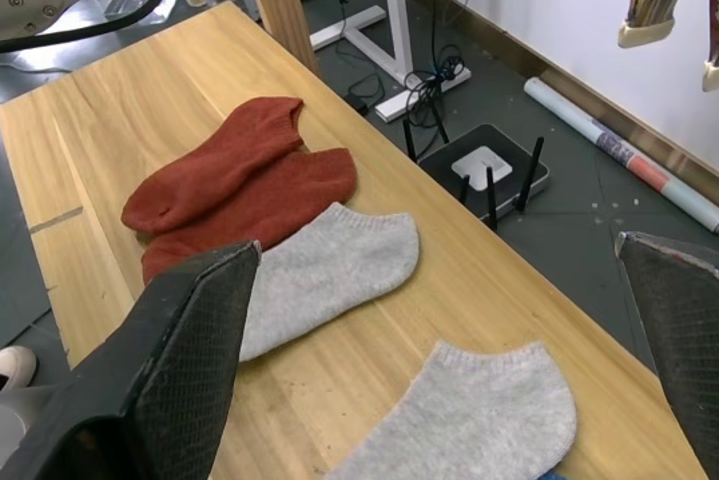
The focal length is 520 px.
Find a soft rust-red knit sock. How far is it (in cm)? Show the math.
Pixel: (255, 135)
Edges: (131, 226), (301, 102)
Apparent span = √((301 - 131)² + (226 - 102)²) = 210 px
True span ≈ 18.4 cm
Distance = focal length × true span / apparent span = 520 × 18.4 / 210 = 45.6 cm
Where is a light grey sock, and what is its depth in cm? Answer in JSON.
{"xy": [481, 425], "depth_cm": 28.2}
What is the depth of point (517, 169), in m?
1.177
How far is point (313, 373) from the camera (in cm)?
32.3
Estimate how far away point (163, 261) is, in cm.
38.0
